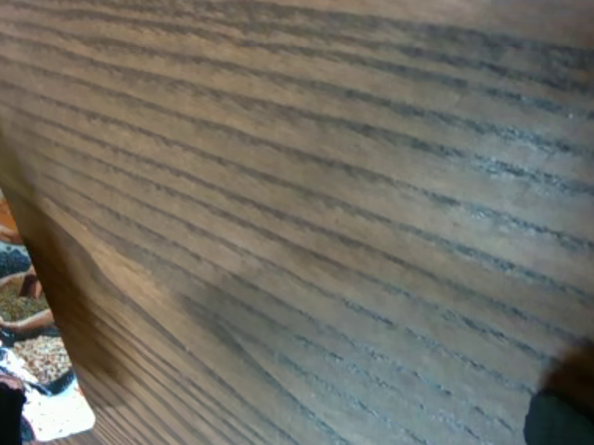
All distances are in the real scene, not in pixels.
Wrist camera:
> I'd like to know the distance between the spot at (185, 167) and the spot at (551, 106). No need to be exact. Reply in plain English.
Measured point to point, the spot at (185, 167) and the spot at (551, 106) are 9 cm apart.
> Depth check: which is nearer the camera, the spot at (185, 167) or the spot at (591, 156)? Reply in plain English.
Weighing the spot at (185, 167) against the spot at (591, 156) for camera distance, the nearer is the spot at (591, 156).
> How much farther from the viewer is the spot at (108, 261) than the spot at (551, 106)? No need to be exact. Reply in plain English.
Behind the spot at (551, 106), at a greater camera distance, sits the spot at (108, 261), by 7 cm.
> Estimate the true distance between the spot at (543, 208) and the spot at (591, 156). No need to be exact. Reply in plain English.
From the spot at (543, 208) to the spot at (591, 156) it is 1 cm.
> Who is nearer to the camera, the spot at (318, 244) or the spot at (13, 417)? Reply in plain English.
Between the spot at (318, 244) and the spot at (13, 417), the one closer to the camera is the spot at (13, 417).
